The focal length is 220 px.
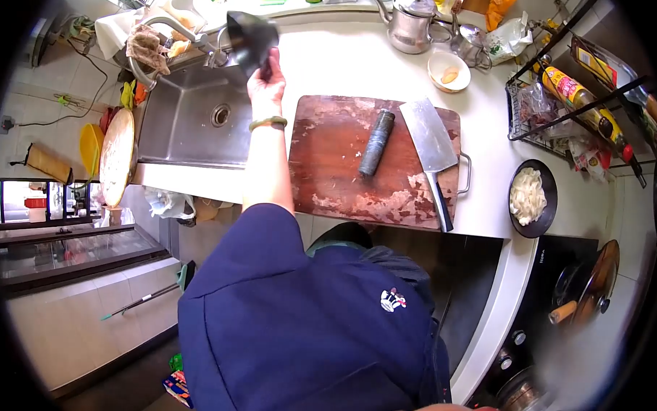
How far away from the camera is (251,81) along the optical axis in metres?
0.374

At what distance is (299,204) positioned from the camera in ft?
1.663

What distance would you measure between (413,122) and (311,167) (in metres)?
0.255

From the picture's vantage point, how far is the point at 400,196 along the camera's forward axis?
0.467 metres

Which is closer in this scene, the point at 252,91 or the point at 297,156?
the point at 252,91

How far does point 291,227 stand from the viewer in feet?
1.007

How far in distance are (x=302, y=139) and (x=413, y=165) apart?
259 mm

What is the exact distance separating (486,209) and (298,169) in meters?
0.477

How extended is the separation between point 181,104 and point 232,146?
46.7 centimetres

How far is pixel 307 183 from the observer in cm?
50.4

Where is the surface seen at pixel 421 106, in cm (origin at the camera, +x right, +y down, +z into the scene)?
(21.4, -22.5, 44.4)

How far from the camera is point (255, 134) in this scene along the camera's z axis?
0.375 metres

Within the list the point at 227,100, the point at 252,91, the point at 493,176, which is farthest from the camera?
the point at 227,100

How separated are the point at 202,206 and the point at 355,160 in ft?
3.630

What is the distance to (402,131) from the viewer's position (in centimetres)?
45.7

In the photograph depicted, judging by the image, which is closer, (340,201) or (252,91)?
(252,91)

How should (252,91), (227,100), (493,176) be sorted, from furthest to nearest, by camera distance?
1. (227,100)
2. (493,176)
3. (252,91)

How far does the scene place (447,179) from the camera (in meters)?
0.443

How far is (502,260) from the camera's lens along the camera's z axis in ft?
1.579

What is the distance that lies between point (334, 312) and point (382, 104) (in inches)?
17.63

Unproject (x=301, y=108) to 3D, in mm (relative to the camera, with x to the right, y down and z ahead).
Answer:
(-67, -233, 502)

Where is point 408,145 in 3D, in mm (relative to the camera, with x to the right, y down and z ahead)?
(178, -132, 461)

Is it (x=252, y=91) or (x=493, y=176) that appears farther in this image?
(x=493, y=176)
